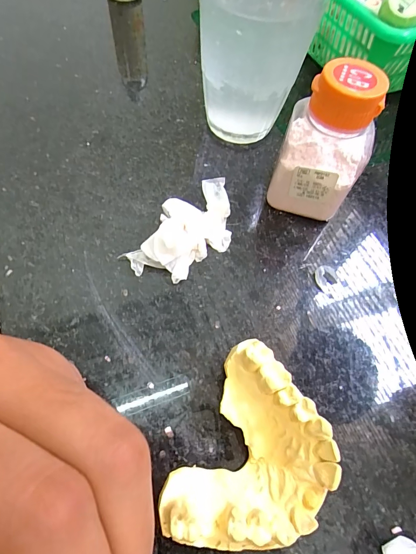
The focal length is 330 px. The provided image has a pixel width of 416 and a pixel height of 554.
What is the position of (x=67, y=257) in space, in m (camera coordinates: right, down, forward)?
(-0.074, -0.010, 0.170)

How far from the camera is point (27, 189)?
19.0cm

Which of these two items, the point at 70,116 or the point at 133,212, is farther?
the point at 70,116

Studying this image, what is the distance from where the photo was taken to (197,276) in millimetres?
171

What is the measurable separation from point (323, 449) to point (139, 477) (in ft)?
0.248

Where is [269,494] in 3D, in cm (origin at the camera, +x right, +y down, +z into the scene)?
(2.2, 7.7, 11.5)

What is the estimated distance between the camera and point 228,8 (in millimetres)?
150

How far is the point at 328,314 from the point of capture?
165mm

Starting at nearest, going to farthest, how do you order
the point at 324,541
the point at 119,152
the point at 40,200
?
the point at 324,541, the point at 40,200, the point at 119,152

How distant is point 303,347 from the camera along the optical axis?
156mm

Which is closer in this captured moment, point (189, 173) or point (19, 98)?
point (189, 173)

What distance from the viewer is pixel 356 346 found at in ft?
0.520

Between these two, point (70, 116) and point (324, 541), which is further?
point (70, 116)

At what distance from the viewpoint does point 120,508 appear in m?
0.065

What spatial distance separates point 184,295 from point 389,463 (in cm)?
11.5

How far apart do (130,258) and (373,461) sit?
14.3 centimetres

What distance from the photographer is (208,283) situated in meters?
0.170

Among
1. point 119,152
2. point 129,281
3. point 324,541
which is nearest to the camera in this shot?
point 324,541

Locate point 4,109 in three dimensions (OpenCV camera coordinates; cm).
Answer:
(-13.8, -11.3, 22.0)

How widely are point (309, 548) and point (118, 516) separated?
95mm

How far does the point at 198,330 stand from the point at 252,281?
39mm

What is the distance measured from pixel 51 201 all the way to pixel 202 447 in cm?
15.3

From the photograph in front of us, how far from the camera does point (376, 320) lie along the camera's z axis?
166 mm
